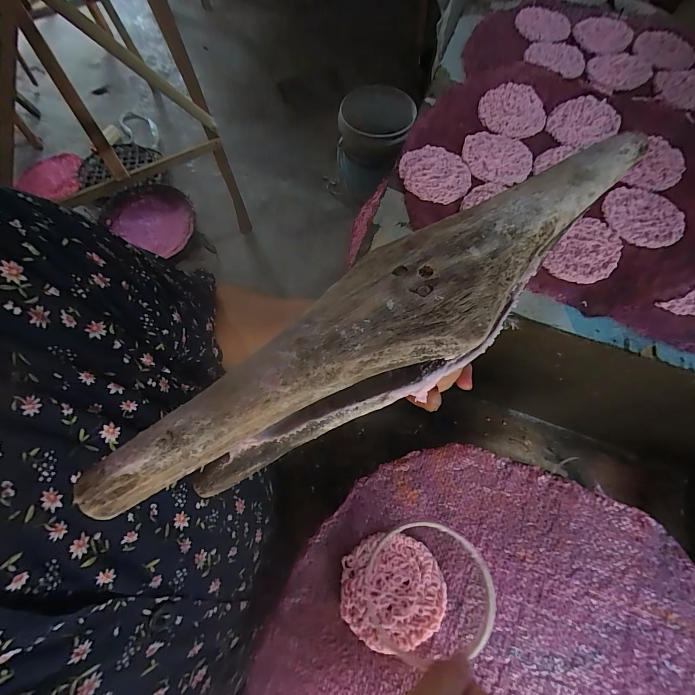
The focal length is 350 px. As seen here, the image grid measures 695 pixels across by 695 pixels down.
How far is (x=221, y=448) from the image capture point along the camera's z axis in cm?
14.2

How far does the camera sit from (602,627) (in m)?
0.265

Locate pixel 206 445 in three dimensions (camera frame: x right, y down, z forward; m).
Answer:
(-0.056, 0.039, 0.138)

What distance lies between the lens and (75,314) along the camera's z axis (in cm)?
18.3

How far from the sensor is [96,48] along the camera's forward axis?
1820 millimetres

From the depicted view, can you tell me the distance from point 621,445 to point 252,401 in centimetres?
57.8

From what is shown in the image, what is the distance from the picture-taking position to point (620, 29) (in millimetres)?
488

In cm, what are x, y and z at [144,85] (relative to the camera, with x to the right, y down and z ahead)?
(-109.2, -140.9, 187.3)

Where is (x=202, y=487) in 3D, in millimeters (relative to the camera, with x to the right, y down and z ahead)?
(-63, 61, 152)

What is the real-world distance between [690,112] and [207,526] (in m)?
0.671

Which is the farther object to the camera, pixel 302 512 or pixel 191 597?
pixel 302 512

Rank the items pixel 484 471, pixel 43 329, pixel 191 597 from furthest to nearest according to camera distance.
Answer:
pixel 484 471 > pixel 191 597 > pixel 43 329

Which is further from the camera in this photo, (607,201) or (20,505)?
(607,201)

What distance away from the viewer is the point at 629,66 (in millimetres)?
456

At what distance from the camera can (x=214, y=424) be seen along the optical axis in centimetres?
13.9

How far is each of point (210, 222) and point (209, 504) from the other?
1648 millimetres

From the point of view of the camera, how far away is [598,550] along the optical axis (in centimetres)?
28.1

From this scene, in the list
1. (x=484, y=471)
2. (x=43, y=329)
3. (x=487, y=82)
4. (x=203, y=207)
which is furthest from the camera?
(x=203, y=207)

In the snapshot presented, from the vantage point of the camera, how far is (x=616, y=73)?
1.485ft

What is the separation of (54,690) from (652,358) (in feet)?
1.522

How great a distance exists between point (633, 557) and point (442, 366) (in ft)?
0.873

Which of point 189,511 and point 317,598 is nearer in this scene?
point 189,511

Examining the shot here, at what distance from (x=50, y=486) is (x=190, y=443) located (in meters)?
0.086
